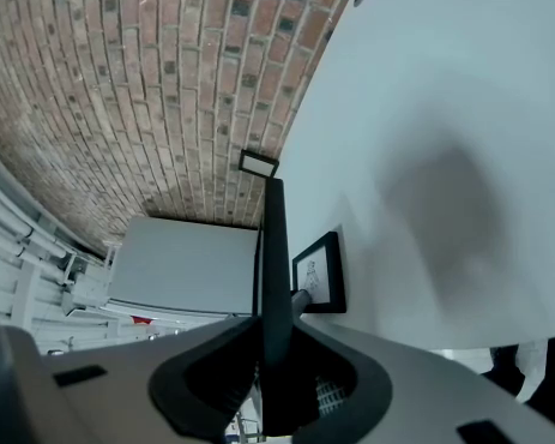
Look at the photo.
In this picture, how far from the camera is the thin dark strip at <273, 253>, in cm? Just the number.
11.0
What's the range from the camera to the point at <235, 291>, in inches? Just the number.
35.8
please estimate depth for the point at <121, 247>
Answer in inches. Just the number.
32.5
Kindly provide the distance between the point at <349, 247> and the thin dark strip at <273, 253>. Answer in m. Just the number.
0.155
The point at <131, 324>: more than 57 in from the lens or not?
Yes.
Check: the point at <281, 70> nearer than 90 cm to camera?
Yes.
